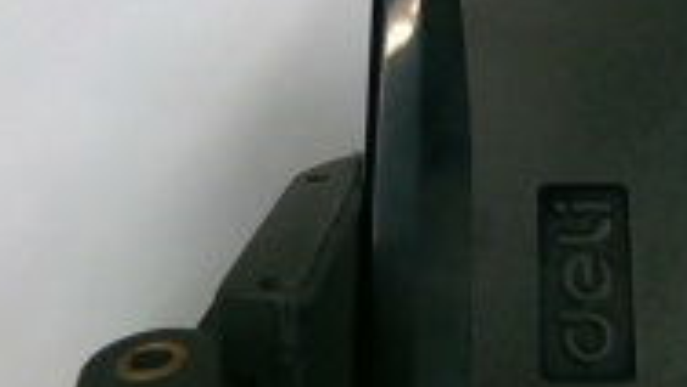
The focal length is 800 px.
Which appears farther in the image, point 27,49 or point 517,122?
point 27,49

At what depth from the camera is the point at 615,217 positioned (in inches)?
2.96

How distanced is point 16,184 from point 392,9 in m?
0.145

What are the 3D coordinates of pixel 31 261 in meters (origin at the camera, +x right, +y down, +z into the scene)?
(-0.069, 0.015, 0.197)

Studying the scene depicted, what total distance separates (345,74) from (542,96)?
0.122 metres

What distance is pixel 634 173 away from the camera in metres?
0.076

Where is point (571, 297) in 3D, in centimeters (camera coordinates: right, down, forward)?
(2.2, 1.0, 7.4)

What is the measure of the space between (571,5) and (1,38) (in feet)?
0.580

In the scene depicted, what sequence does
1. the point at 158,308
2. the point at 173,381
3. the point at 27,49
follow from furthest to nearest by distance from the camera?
the point at 27,49, the point at 158,308, the point at 173,381

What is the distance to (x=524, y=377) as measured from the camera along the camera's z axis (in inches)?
2.90

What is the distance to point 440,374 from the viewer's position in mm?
76

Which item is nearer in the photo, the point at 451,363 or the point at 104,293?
the point at 451,363

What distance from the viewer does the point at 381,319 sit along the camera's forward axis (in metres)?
0.079

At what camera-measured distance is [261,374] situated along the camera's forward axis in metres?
0.069

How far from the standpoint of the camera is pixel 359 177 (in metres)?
0.091

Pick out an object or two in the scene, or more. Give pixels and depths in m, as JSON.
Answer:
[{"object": "black eraser", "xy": [579, 202], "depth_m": 0.076}]

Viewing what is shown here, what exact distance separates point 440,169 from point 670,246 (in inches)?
0.95

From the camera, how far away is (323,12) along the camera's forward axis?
0.673 ft
